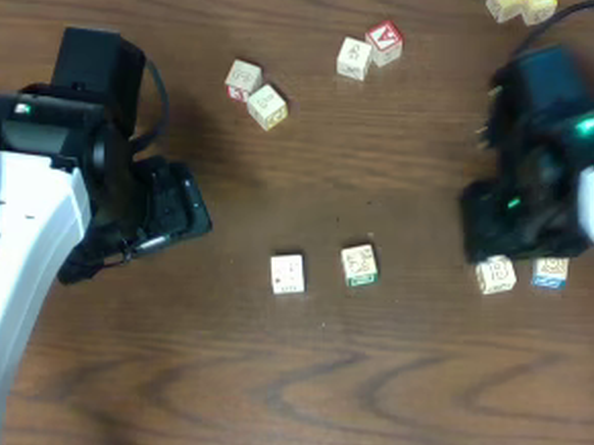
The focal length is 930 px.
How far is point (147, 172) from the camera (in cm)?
73.3
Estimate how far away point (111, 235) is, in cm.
68.9
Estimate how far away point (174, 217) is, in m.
0.723
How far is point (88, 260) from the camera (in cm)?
72.0
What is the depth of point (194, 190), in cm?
74.9
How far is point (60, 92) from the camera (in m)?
0.619
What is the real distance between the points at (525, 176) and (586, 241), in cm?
9.5
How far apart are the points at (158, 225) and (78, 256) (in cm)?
6.6
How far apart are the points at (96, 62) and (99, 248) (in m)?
0.161
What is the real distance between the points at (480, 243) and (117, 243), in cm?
29.4
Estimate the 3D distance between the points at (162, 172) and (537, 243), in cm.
31.2
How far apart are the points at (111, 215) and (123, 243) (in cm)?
6.4
